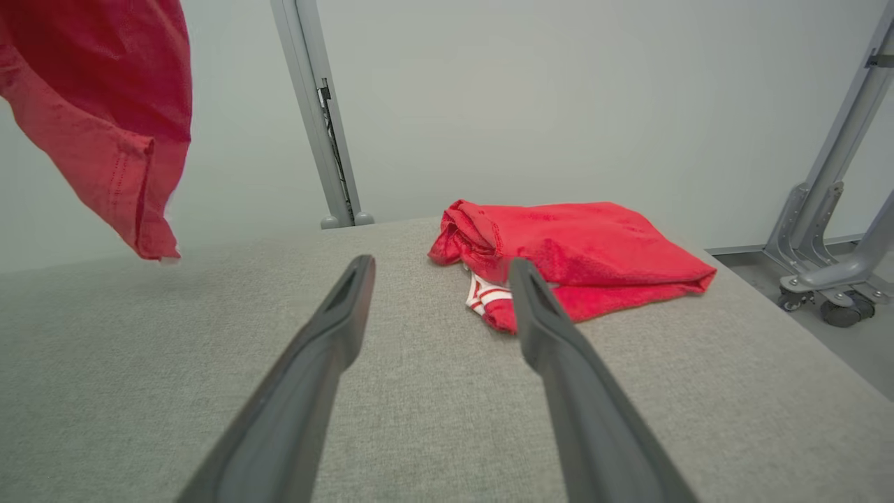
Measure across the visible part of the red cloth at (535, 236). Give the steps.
Actual size ≈ 21.2 cm
Opposite edges: (455, 203), (677, 297)
Size in pixels = √((677 - 455)² + (297 - 203)²) = 241 px
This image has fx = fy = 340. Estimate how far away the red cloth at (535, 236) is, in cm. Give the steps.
Depth = focal length × actual size / size in pixels = 340 × 21.2 / 241 = 29.9 cm
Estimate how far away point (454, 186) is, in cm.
69.1
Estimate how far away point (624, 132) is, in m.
0.66
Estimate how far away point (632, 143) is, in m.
0.67
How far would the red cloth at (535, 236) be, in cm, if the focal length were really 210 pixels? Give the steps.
Depth = focal length × actual size / size in pixels = 210 × 21.2 / 241 = 18.5 cm
